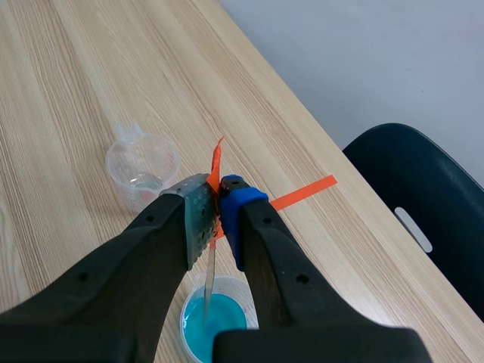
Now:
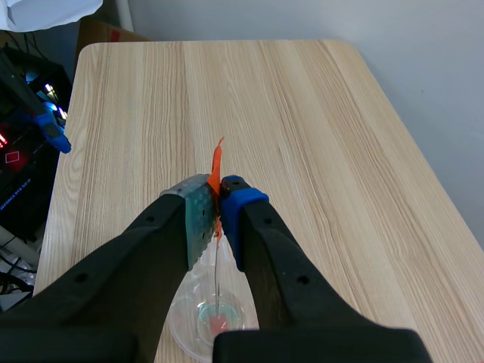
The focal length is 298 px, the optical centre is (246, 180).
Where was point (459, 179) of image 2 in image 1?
[310, 97]
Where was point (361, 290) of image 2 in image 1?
[244, 156]
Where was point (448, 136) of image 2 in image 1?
[294, 63]
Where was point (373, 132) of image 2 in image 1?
[235, 56]
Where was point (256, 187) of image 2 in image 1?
[152, 103]
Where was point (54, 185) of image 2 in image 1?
out of view
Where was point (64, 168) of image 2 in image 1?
out of view
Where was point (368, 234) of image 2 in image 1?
[242, 122]
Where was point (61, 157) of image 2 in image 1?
out of view
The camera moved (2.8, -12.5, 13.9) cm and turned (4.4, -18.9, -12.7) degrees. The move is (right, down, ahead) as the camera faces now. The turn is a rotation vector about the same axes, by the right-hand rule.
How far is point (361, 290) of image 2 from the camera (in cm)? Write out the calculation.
In image 1: (244, 156)
Lens distortion: small
Without the rotation = (244, 156) rotated by (-4.4, 18.9, 12.7) degrees = (348, 190)
Shift in y = 190 - 290 = -100 px
Pixels from centre = 190 - 180 = 10 px
Depth = (focal length * move down - pixels from centre * move ahead) / shift = (298 * (-12.5) - 10 * 13.9) / (-100) = (-3725 - 139) / (-100) = -3864 / (-100) = 38.6 cm
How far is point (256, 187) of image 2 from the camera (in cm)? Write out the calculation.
In image 1: (152, 103)
Lens distortion: small
Without the rotation = (152, 103) rotated by (-4.4, 18.9, 12.7) degrees = (269, 122)
Shift in y = 122 - 187 = -65 px
Pixels from centre = 122 - 180 = -58 px
Depth = (focal length * move down - pixels from centre * move ahead) / shift = (298 * (-12.5) - (-58) * 13.9) / (-65) = (-3725 - (-806.2)) / (-65) = -2918.8 / (-65) = 44.9 cm
